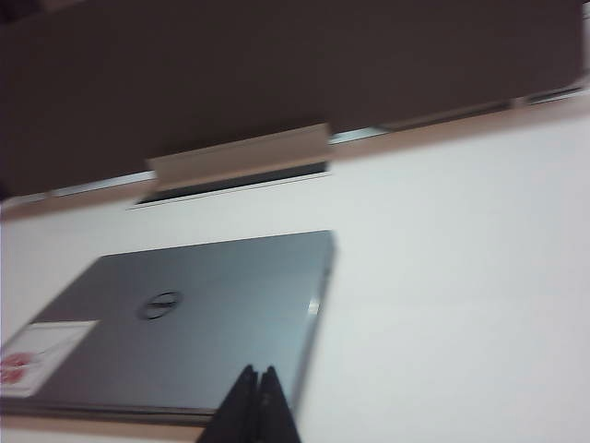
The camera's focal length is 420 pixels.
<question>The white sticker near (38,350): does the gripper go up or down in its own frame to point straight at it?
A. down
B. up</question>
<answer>A.</answer>
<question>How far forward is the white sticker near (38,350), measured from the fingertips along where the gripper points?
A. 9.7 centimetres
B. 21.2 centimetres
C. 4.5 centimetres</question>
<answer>B.</answer>
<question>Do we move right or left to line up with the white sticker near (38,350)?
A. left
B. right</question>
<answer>A.</answer>
